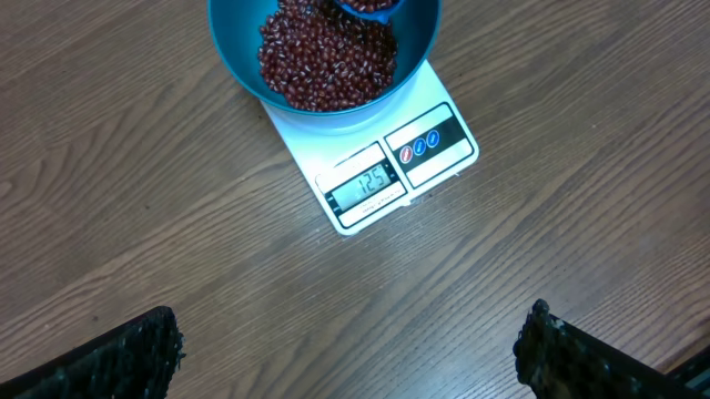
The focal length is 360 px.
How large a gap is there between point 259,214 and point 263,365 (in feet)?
0.47

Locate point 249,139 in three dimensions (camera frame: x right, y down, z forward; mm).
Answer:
(-105, -60, 353)

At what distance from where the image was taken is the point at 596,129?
351mm

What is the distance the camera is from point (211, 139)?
1.160ft

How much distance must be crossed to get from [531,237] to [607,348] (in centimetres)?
29.6

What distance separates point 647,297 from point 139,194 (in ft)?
1.64

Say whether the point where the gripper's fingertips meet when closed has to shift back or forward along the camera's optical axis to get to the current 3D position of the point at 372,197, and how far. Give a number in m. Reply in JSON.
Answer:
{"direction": "forward", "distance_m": 0.236}

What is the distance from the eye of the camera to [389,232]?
345 millimetres

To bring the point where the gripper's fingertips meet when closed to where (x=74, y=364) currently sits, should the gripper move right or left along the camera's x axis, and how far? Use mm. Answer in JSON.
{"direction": "left", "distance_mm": 49}

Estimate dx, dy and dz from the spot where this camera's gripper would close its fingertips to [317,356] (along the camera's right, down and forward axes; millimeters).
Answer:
(-35, 113, 242)

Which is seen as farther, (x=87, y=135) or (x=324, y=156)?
(x=87, y=135)

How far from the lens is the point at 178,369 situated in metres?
0.34

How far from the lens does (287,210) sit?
347mm

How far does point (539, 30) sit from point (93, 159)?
18.22 inches

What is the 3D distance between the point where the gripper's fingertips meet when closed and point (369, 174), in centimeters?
24.4

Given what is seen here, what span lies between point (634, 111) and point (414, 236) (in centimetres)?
25.1

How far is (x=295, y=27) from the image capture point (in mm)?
306

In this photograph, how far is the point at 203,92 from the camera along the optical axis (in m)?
0.36

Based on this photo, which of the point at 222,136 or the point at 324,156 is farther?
the point at 222,136

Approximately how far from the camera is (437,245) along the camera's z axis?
1.128 ft

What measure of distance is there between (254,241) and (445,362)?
214mm

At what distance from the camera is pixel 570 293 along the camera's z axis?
13.37 inches

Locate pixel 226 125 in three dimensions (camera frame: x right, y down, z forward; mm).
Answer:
(-127, -74, 355)

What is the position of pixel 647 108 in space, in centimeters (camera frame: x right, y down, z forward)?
(28.8, -9.1, 35.2)
